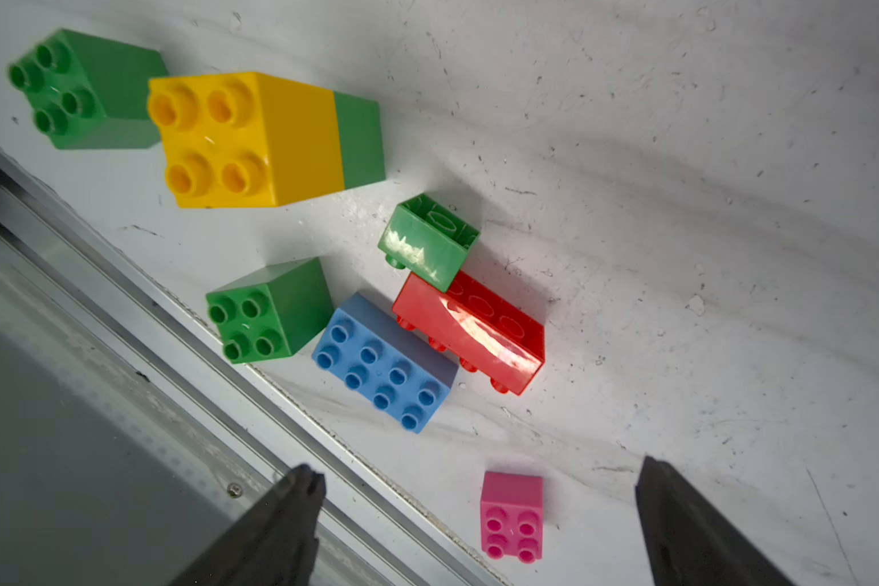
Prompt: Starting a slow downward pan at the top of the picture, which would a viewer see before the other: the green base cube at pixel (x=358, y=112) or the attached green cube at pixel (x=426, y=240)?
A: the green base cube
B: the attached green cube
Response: A

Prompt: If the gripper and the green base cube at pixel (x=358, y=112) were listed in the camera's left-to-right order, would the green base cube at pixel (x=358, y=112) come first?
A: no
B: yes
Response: B

